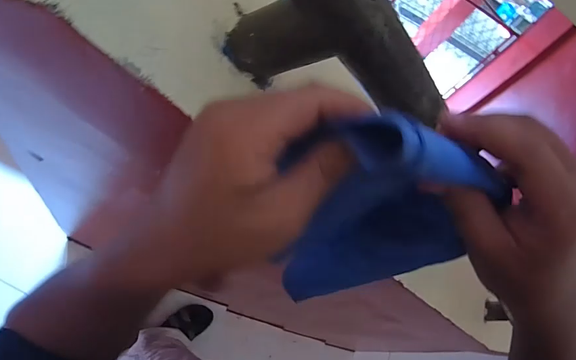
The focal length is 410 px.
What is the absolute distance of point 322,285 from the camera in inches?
12.16

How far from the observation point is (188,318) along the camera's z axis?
4.271 ft

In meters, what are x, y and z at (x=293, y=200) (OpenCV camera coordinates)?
(0.003, 0.009, 0.179)

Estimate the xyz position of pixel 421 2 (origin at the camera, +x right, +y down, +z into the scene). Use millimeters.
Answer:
(1995, -2483, 5202)

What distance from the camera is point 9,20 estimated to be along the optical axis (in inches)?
8.31

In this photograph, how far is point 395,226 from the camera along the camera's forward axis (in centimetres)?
23.1

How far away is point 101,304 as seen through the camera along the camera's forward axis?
22.9 centimetres

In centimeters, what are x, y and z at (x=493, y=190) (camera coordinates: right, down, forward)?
(9.9, 0.7, 17.7)

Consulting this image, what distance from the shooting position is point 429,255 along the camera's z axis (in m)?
0.239

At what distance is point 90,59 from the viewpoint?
0.766 ft

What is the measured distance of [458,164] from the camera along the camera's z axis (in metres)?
0.161

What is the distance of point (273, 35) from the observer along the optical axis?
0.950 feet
